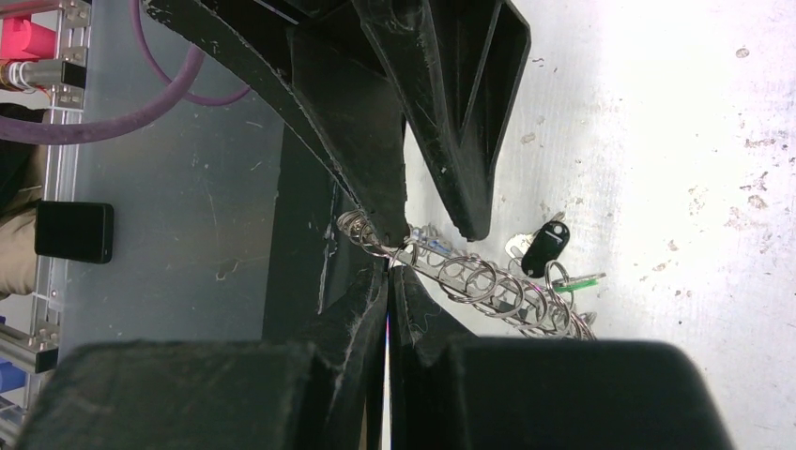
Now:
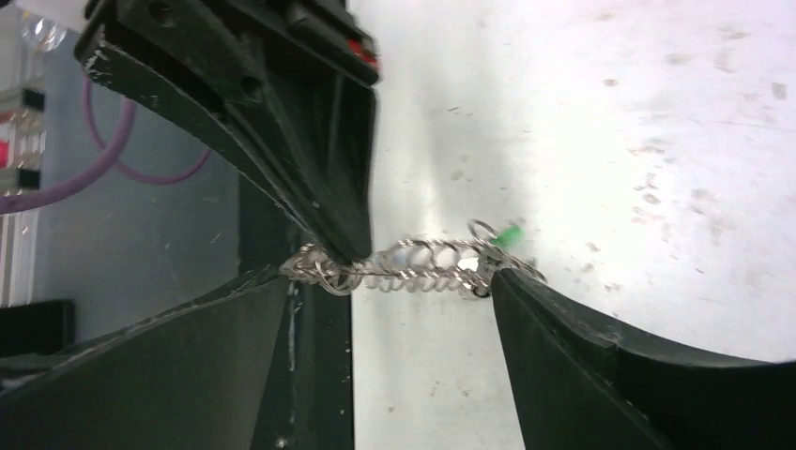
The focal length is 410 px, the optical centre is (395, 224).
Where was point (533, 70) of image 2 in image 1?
[645, 26]
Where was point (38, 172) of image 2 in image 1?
[84, 70]
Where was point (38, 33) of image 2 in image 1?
out of view
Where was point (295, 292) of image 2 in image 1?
[331, 237]
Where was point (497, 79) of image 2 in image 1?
[597, 30]
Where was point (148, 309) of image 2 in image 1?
[183, 227]
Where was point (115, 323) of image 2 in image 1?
[151, 236]
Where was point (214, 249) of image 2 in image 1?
[253, 178]
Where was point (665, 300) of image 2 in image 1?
[743, 318]
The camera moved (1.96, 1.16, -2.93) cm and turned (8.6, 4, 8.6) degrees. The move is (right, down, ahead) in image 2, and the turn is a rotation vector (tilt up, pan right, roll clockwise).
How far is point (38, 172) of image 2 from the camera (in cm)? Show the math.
Same point in image 1: (84, 70)
Lens distortion: small
Without the rotation = (84, 70) rotated by (-8.6, -4, -8.6) degrees = (33, 180)
Shift in y = 180 - 172 = 8 px, too small to triangulate
Depth by eye ≈ 59.8 cm
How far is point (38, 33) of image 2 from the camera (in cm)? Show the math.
Same point in image 1: out of view, so can't triangulate
Depth by eye ≈ 63.6 cm
